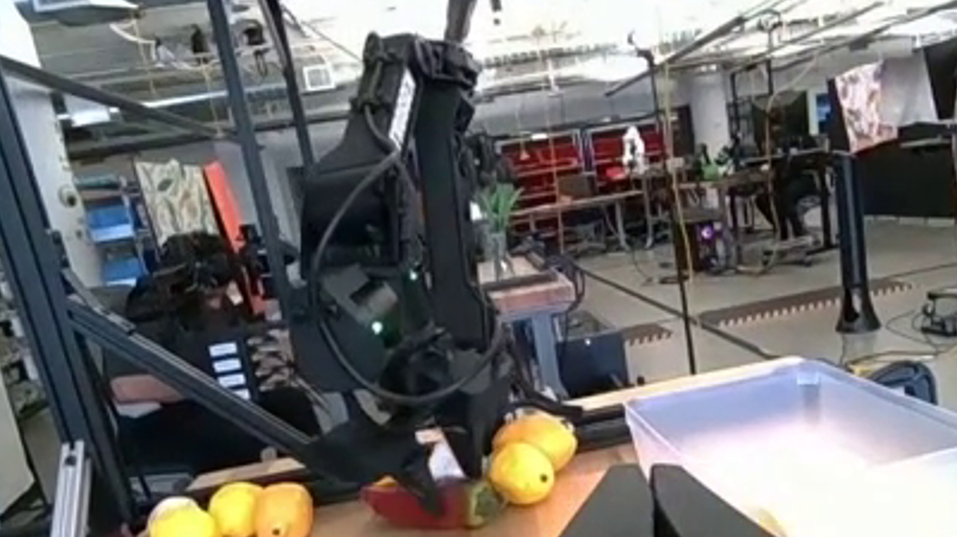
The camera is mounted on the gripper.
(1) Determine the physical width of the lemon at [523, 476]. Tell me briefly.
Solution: That'd be about 5.6 centimetres.
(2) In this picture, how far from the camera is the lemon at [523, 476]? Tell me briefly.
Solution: It's about 66.4 centimetres away.
